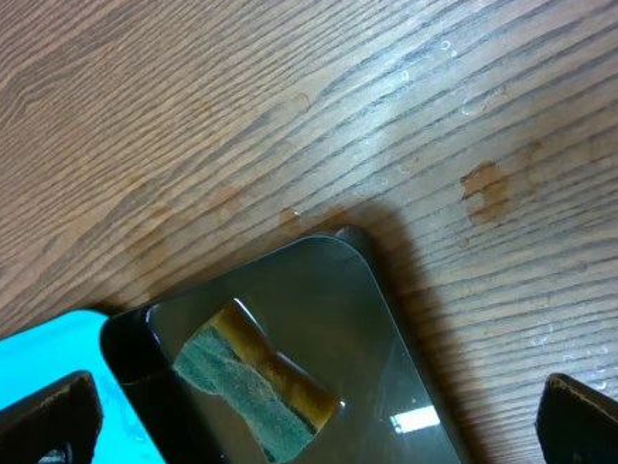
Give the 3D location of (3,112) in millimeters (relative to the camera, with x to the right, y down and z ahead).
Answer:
(-207, -81, 311)

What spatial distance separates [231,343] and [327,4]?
189 mm

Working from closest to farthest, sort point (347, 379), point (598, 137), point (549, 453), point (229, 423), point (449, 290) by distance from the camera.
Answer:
point (549, 453), point (598, 137), point (449, 290), point (347, 379), point (229, 423)

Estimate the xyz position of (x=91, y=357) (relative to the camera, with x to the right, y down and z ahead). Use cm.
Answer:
(-16.6, 9.5, 35.1)

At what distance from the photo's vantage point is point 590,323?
8.83 inches

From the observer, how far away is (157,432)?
29.5 centimetres

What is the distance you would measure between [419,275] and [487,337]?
49mm

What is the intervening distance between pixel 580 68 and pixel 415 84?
0.071m

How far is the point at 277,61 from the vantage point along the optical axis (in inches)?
9.37

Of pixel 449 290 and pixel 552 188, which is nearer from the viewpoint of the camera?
pixel 552 188

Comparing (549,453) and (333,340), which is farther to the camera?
(333,340)

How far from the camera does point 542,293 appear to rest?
0.228 m

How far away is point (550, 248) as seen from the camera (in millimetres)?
220

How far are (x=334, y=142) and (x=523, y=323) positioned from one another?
0.136 metres

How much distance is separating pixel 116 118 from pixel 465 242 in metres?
0.218

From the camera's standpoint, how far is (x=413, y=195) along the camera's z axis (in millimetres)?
235

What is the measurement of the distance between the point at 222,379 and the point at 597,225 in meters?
0.215

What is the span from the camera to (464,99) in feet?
0.701

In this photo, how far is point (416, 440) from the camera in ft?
0.895

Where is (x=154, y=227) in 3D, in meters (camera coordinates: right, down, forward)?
(-0.099, -0.003, 0.297)

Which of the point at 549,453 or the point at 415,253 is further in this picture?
the point at 415,253

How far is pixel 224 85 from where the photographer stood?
252 mm

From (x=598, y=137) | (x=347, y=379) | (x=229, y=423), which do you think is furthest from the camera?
(x=229, y=423)
